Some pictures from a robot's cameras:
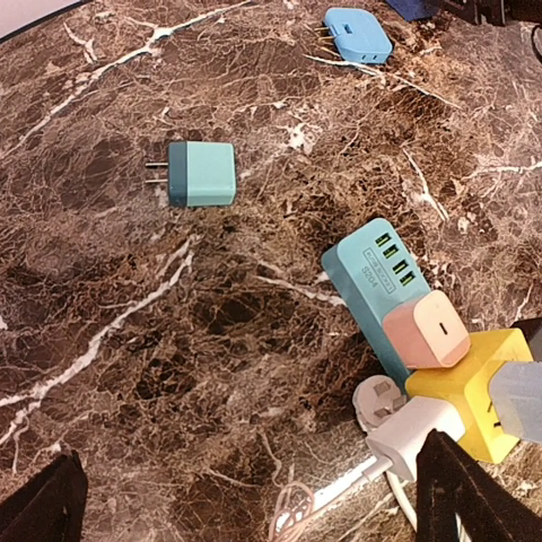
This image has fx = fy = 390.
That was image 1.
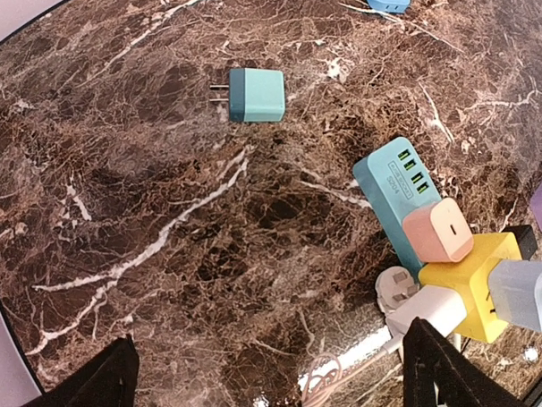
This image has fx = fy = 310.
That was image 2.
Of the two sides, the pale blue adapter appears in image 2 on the right.
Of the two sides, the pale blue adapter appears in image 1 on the right.
